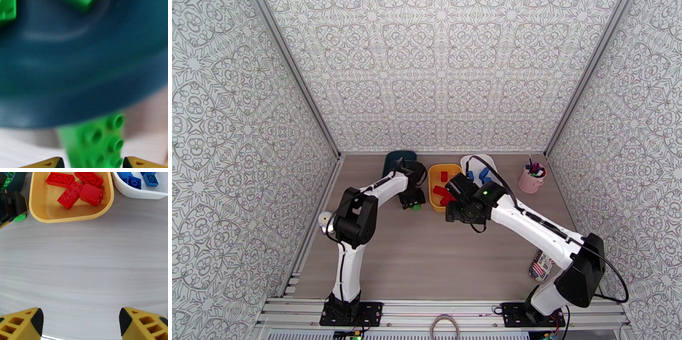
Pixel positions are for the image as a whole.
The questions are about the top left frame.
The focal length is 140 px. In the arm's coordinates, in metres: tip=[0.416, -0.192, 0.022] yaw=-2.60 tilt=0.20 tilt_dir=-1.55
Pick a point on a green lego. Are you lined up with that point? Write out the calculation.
Green lego: at (97, 155)
Where the gripper would land: (92, 166)
Gap right in the picture ≈ 0.002 m
Gap up in the picture ≈ 0.020 m
Picture right, in the arm's axes = (cos(yaw), sin(yaw)) = (cos(-2.60), sin(-2.60)) = (-0.857, -0.516)
Picture up, in the arm's axes = (-sin(yaw), cos(yaw)) = (0.516, -0.857)
Move = gap right * picture right + gap up * picture up = 0.002 * (-0.857, -0.516) + 0.020 * (0.516, -0.857) = (0.009, -0.018) m
Goal = tip + move = (0.416, -0.192) + (0.009, -0.018) = (0.425, -0.210) m
Distance to move = sqrt(0.009^2 + (-0.018)^2) = 0.02012 m
Lined up (within 0.02 m)? 0.02012 >= 0.02, so no
